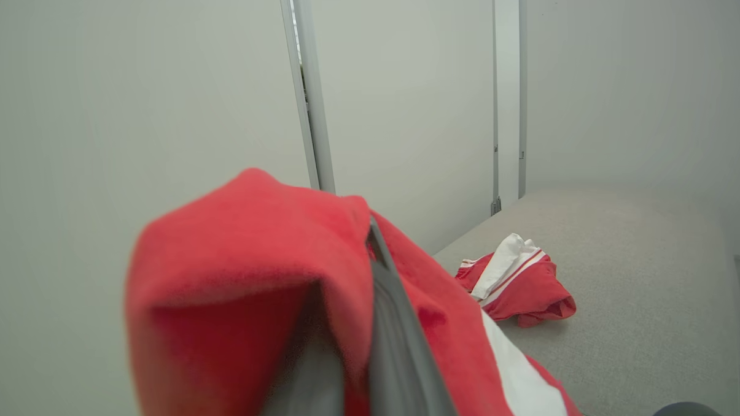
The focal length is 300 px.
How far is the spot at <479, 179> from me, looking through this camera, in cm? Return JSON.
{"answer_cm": 143.5}

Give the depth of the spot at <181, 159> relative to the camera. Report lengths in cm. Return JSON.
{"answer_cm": 54.4}

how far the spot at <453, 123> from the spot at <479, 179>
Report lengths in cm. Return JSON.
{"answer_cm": 36.5}

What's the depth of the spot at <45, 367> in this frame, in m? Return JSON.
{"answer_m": 0.438}

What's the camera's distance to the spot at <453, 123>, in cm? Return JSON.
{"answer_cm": 119.6}

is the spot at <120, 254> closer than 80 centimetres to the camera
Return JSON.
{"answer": true}

